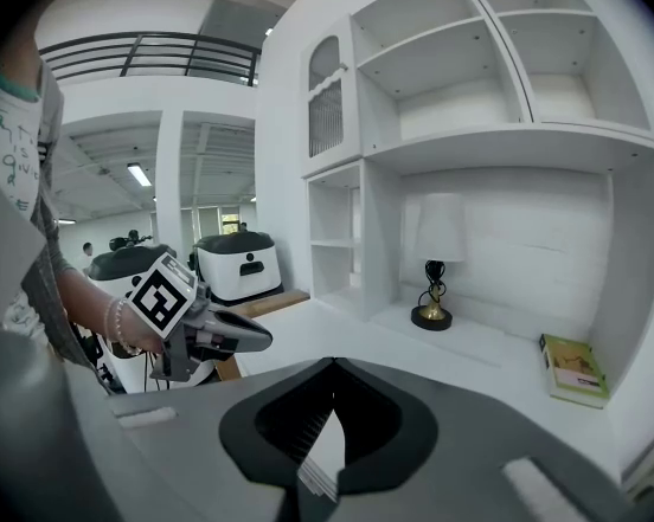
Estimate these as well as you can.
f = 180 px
[request] I want to know how far the spot at (x=450, y=166) is from the camera. Reply in plain English.
[reply] It's about 45 cm away.
[request] What depth does the camera see the spot at (x=264, y=265) at? Reply in plain English.
[reply] I'd say 119 cm.
[request] Determine whether the spot at (x=274, y=277) is positioned at a distance of less than 50 cm from the camera.
[reply] No.
[request] Pick the farther one: the spot at (x=403, y=328) or the spot at (x=443, y=347). Reply in plain English.
[reply] My answer is the spot at (x=403, y=328).
